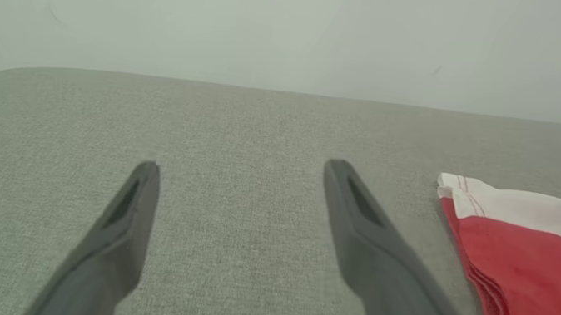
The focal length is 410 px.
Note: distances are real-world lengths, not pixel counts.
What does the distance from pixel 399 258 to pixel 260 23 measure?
0.583 meters

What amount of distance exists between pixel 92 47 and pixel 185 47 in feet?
0.489

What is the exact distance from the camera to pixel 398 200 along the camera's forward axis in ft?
1.020

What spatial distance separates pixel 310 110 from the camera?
17.10 inches

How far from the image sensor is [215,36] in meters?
0.620

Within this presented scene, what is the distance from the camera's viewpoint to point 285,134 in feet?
1.233

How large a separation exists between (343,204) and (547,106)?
74.0 cm

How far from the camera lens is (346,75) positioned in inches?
25.97

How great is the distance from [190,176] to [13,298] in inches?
5.50

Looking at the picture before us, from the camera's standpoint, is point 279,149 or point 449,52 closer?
point 279,149

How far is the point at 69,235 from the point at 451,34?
60.2 centimetres

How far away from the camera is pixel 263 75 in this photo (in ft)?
2.146

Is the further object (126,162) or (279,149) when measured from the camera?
(279,149)

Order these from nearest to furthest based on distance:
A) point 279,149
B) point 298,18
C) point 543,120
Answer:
point 279,149 → point 298,18 → point 543,120

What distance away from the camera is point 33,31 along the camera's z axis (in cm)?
59.7

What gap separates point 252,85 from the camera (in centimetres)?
66.2

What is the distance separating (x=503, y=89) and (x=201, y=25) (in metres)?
0.491

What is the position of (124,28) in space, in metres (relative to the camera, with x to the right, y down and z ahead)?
(-0.242, -0.202, 0.604)

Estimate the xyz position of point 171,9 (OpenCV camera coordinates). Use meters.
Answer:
(-0.166, -0.225, 0.596)

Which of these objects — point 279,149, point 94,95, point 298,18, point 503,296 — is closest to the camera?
point 503,296

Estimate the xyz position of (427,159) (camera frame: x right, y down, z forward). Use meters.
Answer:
(0.129, 0.002, 0.372)

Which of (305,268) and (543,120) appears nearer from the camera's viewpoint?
(305,268)

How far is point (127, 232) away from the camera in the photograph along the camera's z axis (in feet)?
0.266
